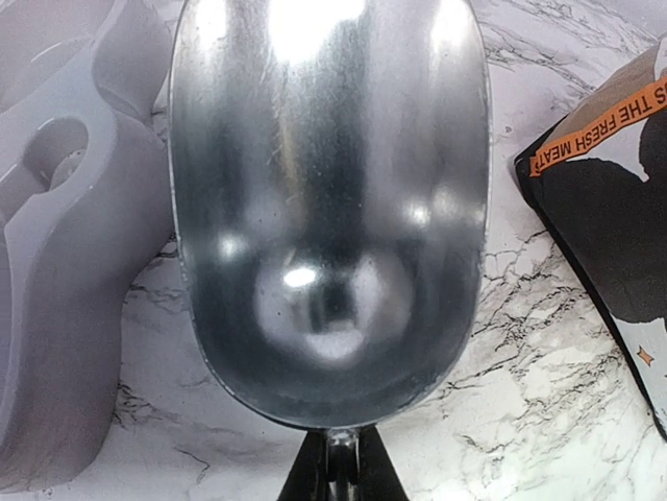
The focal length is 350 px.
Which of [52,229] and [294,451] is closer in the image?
[52,229]

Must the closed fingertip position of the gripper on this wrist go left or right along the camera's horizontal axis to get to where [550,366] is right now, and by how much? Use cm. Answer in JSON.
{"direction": "right", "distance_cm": 11.4}

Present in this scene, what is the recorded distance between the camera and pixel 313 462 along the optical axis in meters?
0.072

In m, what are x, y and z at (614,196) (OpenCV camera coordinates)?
(0.122, -0.027, 0.123)

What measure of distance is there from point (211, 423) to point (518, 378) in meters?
0.149

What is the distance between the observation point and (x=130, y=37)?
0.133 metres

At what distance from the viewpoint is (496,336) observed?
161 millimetres

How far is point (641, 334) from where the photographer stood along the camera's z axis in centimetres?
13.2

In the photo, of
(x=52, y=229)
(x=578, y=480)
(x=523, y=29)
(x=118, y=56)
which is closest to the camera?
(x=52, y=229)

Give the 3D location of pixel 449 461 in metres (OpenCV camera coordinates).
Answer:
(0.052, 0.096, 0.142)

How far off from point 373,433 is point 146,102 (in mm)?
186

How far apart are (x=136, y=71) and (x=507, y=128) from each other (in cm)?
22.1

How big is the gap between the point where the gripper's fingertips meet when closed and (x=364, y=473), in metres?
0.025

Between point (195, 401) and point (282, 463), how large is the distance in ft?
0.151

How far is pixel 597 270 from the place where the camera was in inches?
5.92

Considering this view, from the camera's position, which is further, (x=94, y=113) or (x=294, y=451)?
(x=294, y=451)

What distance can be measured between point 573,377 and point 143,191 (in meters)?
0.237

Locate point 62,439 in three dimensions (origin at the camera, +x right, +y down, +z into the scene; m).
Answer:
(-0.110, 0.072, 0.096)

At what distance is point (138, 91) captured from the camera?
0.147 m

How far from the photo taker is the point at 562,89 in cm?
22.7

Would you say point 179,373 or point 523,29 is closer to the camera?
point 179,373

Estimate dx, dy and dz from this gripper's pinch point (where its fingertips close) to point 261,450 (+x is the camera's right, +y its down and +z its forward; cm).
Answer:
(-3.4, 2.8, 3.9)

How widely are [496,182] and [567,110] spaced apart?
0.120m

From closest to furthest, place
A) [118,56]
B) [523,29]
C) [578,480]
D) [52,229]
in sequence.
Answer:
[52,229]
[118,56]
[578,480]
[523,29]

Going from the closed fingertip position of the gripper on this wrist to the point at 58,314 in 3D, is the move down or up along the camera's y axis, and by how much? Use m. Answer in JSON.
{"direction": "up", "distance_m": 0.033}

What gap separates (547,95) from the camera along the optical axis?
8.67 inches

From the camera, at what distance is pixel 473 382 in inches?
6.05
